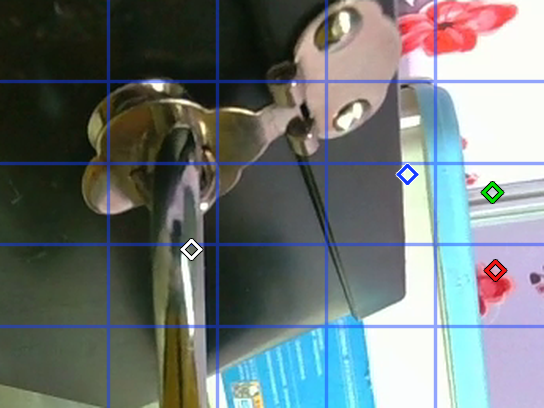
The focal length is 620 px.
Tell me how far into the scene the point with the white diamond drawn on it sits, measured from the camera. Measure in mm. about 70 millimeters
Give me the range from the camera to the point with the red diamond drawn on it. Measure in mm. about 773 millimeters
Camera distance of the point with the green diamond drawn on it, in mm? about 794 millimeters
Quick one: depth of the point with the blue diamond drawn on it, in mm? about 365 millimeters
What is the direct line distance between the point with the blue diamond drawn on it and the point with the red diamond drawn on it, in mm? about 459 millimeters
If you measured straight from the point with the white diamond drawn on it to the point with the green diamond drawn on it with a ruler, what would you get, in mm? about 775 millimeters
